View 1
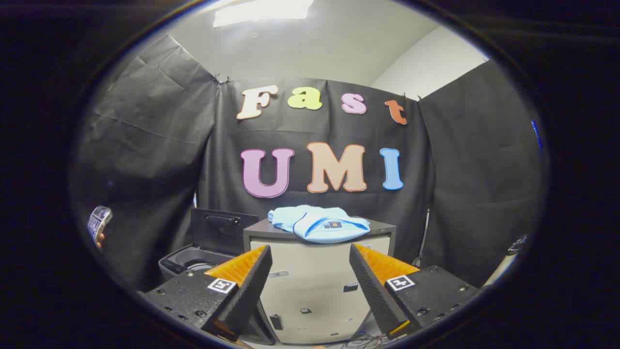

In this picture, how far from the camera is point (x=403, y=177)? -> 904 mm
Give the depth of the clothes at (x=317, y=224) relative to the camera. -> 332 mm
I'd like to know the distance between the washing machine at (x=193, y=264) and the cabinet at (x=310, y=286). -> 537 mm
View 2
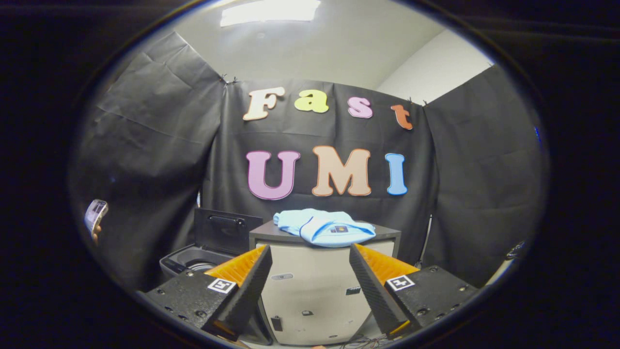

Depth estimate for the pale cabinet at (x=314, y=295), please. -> 305 mm
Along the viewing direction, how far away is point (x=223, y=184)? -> 786 mm
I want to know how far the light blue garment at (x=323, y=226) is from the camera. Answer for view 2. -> 336 mm
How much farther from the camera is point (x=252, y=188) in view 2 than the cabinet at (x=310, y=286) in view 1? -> 505 mm
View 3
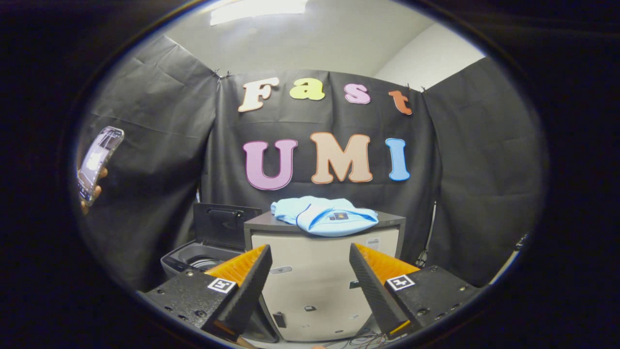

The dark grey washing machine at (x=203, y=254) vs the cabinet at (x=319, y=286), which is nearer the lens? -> the cabinet
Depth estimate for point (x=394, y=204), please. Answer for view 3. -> 833 mm
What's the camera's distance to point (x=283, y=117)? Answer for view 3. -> 826 mm
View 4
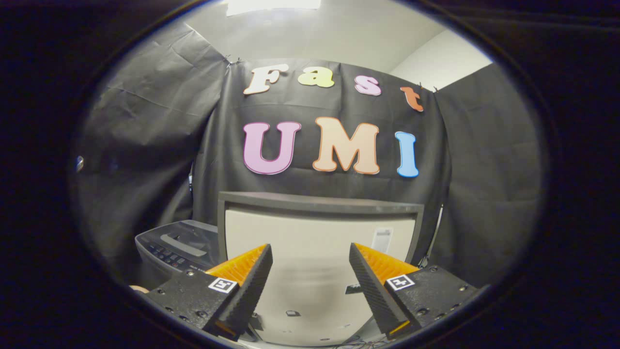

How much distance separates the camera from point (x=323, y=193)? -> 325 mm
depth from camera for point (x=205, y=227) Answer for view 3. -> 547 mm
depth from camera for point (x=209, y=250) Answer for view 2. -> 520 mm
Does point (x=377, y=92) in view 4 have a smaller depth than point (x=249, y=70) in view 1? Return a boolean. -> true
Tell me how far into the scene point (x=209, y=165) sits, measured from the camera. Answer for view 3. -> 735 mm
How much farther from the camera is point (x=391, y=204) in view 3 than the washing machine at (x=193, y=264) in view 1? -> 394 mm
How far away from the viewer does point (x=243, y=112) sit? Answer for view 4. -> 328 mm
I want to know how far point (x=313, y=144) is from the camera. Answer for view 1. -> 843 mm
